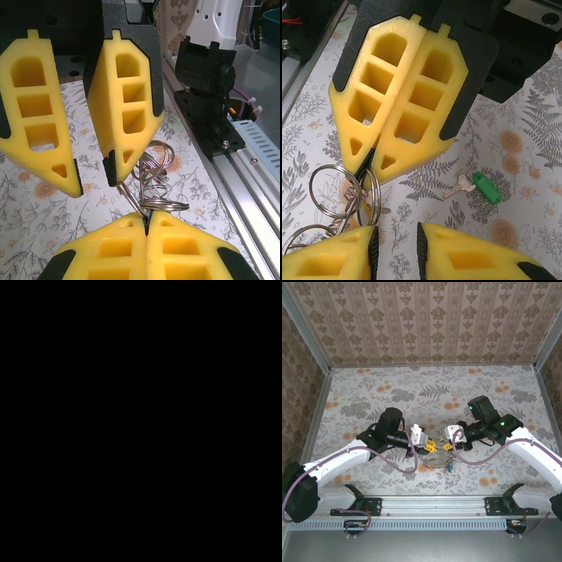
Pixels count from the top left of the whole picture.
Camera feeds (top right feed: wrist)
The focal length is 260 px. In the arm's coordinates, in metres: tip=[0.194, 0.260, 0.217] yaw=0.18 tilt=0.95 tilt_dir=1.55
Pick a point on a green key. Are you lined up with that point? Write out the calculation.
Green key: pixel (481, 186)
Going straight down, the gripper lands at: (344, 262)
Offset right in the picture ≈ 0.175 m
Offset up in the picture ≈ 0.090 m
Picture right, in the arm's axes = (cos(yaw), sin(yaw)) = (cos(0.18), sin(0.18)) = (0.984, 0.179)
Picture up, in the arm's axes = (-sin(yaw), cos(yaw)) = (-0.179, 0.984)
Move = offset right × picture right + offset up × picture up = 0.175 × (0.984, 0.179) + 0.090 × (-0.179, 0.984) = (0.156, 0.120) m
New position = tip + move = (0.194, 0.260) + (0.156, 0.120) = (0.350, 0.380) m
Length of the move = √(0.156² + 0.120²) = 0.197 m
Lined up (within 0.02 m)? 0.197 ≥ 0.02, so no
